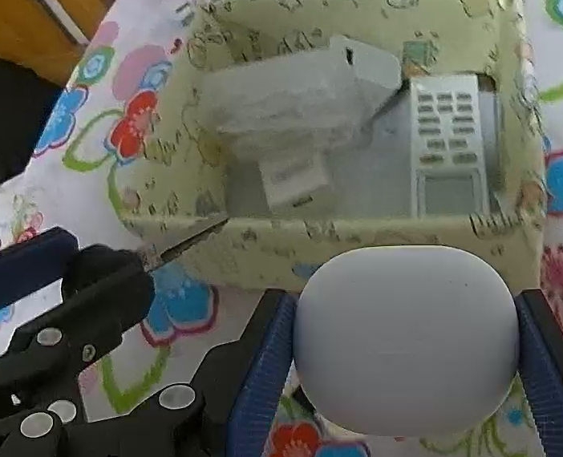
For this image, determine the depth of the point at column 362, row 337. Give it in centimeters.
11.0 centimeters
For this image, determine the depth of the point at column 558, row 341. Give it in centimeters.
8.4 centimeters
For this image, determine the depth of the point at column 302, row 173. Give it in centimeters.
28.7 centimeters
